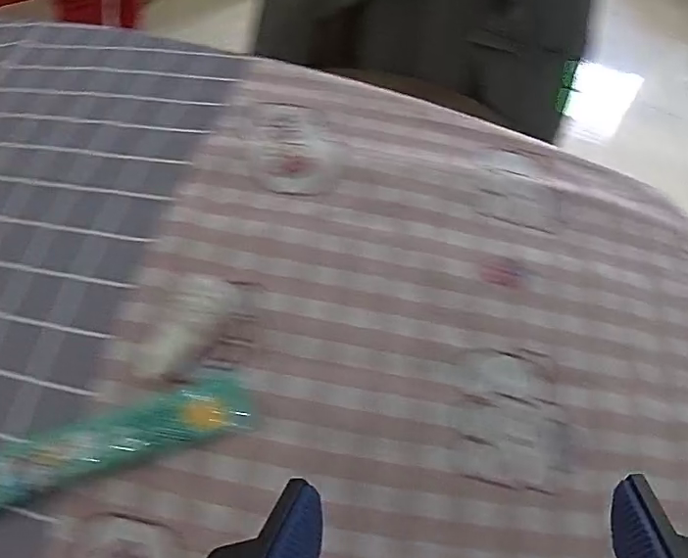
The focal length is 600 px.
Prompt: How far from the tablecloth at (464, 320) is the spot at (537, 19) in metres?
Response: 0.708 meters.

Prompt: Estimate how far from the lens the tablecloth at (464, 320) is. (in metres)
Response: 0.326 meters.

Prompt: Is the spot at (140, 470) nearer the camera than the spot at (274, 342), or is it the reverse?
Response: The spot at (140, 470).

Prompt: camera to the spot at (577, 175) distance pls
(in metres)
Response: 0.414 meters.

Prompt: Please report the distance between the lens and the spot at (537, 19). (in metres)
Response: 0.843 meters.

Prompt: What depth would a depth sensor at the camera report for the spot at (459, 255) in metres?
Response: 0.355 meters.

Prompt: What distance is there between the spot at (140, 470) and the spot at (274, 342) in metres?
Response: 0.095 meters.

